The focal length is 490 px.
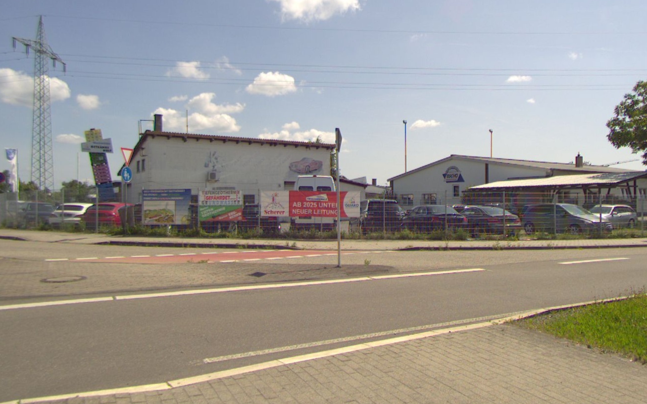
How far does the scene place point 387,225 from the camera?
19628 millimetres

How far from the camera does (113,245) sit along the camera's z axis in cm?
1562

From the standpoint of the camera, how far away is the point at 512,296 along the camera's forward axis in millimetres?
7414

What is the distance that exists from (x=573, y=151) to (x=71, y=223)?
47551 mm

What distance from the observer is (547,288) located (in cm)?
828

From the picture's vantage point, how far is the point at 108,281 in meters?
8.46

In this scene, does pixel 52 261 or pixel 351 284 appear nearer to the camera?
pixel 351 284

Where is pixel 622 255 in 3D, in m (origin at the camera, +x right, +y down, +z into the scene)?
(8.28, 1.44, 13.18)

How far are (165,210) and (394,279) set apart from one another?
13.7m

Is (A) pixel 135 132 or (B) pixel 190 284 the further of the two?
(A) pixel 135 132

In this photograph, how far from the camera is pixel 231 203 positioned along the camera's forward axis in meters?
19.8

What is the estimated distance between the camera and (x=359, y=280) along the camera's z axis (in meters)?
8.82

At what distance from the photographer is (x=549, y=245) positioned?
16698 millimetres

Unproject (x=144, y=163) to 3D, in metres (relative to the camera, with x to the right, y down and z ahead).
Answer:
(-11.51, -2.37, 31.96)

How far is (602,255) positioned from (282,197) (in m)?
11.5

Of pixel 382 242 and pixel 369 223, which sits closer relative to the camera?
pixel 382 242

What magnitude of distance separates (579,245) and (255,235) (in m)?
11.8

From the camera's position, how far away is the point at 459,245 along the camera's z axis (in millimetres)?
16544

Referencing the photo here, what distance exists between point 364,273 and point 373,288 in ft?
5.07

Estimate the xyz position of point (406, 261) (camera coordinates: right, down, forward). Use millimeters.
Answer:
(2002, 1369, 11653)

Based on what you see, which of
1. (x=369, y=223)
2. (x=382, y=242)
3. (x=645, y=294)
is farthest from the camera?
(x=369, y=223)

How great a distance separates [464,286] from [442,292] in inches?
27.5

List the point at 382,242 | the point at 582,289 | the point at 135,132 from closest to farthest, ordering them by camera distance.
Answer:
1. the point at 582,289
2. the point at 382,242
3. the point at 135,132
